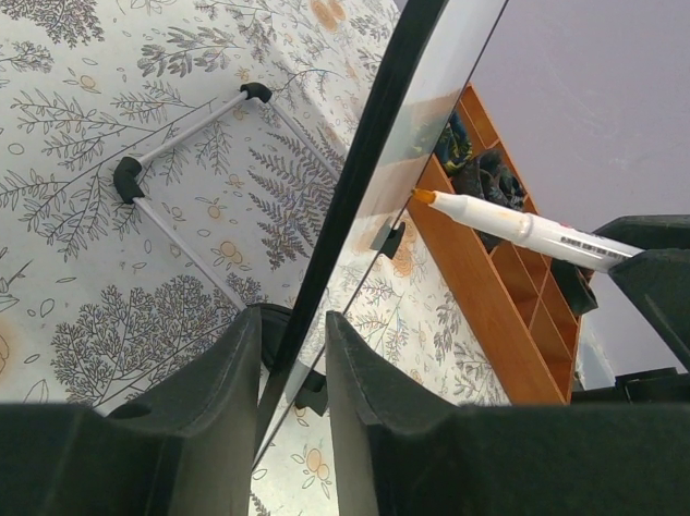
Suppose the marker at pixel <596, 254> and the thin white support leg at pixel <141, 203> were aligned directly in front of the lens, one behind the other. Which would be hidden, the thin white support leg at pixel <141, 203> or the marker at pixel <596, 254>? the thin white support leg
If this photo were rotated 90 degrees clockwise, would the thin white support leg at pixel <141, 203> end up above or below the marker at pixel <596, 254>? above
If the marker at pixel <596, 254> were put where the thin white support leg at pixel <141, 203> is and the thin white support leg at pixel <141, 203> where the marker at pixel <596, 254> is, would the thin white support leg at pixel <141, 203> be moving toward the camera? yes
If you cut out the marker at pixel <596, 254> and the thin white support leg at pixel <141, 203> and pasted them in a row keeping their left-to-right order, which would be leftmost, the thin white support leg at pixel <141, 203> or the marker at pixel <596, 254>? the thin white support leg
